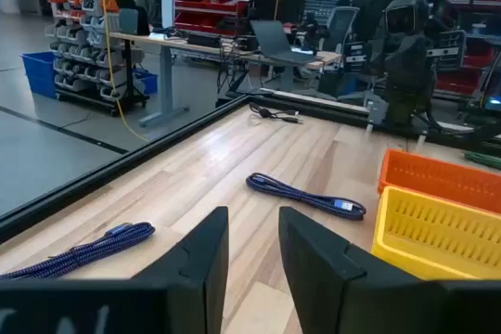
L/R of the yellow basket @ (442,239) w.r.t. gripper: right
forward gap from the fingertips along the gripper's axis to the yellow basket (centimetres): 17.7
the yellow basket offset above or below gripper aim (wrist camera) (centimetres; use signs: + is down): 12.3
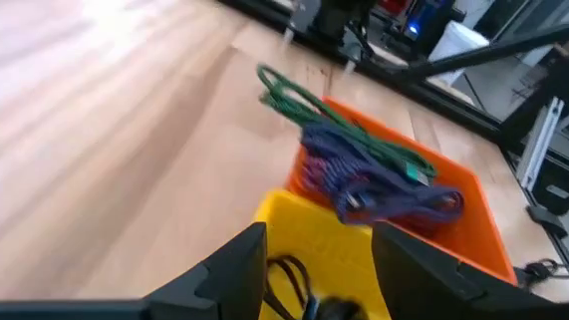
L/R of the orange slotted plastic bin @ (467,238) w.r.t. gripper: right
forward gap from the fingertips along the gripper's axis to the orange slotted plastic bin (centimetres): 11.5
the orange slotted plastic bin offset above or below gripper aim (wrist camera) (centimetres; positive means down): 6.6
